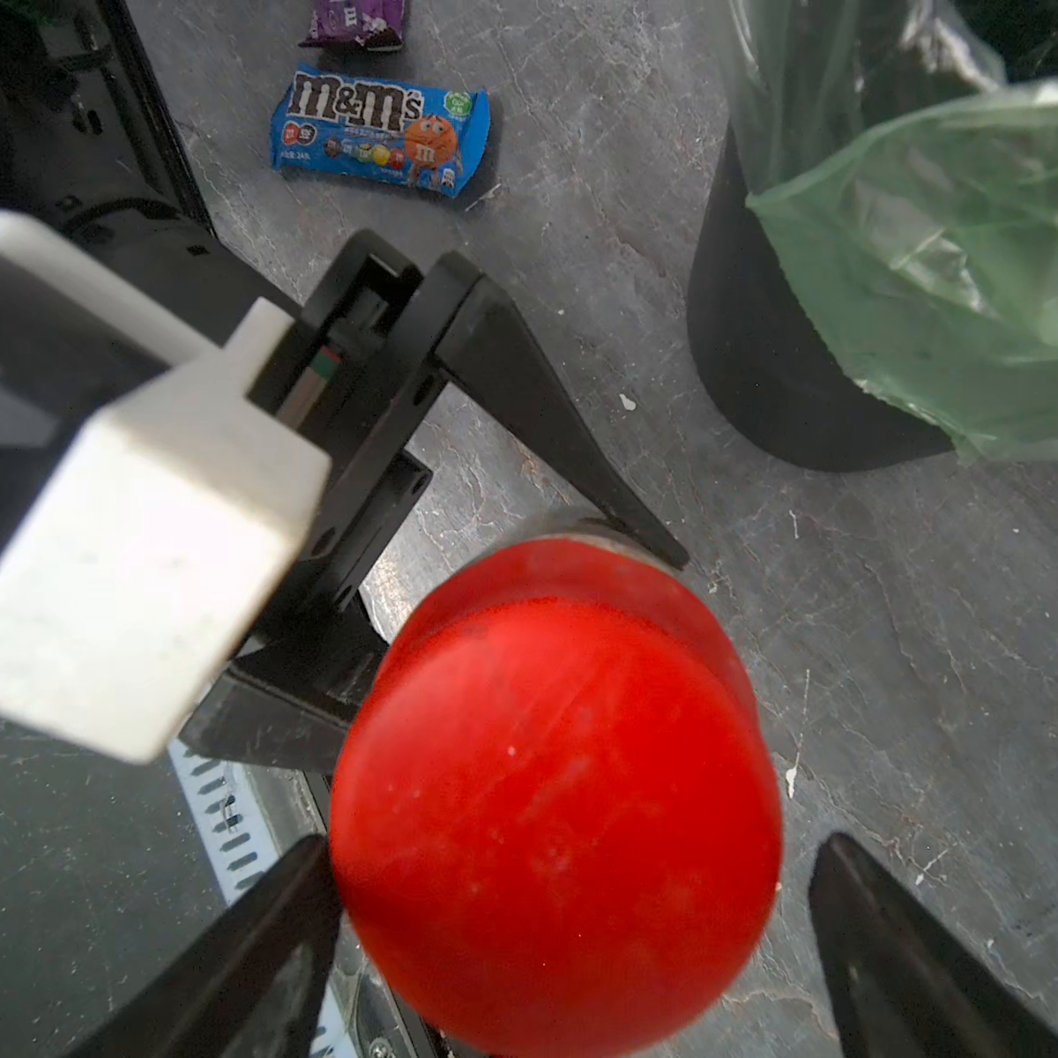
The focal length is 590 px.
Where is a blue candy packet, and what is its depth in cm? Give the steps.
Pixel: (398, 134)
Endpoints: (274, 114), (484, 146)
Span in the image = √((484 - 274)² + (146 - 114)²) = 212 px
Physical span ≈ 12.8 cm
Distance from the camera = focal length × physical span / span in the image = 590 × 12.8 / 212 = 35.6 cm
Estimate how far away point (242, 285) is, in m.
0.142
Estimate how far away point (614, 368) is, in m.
0.349
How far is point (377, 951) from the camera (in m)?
0.083
